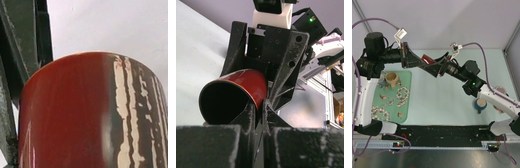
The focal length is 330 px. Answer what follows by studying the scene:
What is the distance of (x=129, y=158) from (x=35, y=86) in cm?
4.5

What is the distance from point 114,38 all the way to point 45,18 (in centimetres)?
46.8

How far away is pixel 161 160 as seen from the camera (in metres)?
0.104

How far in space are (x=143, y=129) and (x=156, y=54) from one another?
0.585 m

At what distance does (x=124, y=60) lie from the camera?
121 mm

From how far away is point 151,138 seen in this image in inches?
4.19

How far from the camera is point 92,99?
4.29 inches

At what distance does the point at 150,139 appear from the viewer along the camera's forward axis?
0.106 m

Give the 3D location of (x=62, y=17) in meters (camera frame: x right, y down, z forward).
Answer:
(-0.040, -0.123, 0.634)

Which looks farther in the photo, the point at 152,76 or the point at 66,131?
the point at 152,76

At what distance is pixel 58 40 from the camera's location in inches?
25.41

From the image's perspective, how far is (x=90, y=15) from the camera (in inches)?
25.12

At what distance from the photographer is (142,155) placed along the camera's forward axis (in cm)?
10.1

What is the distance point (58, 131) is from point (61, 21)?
21.55 inches

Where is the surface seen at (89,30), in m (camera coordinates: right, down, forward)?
(0.010, -0.101, 0.646)

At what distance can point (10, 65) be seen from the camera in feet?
0.488

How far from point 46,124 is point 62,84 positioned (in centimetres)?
1.5

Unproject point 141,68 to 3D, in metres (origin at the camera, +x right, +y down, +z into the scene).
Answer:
(0.022, -0.006, 0.125)
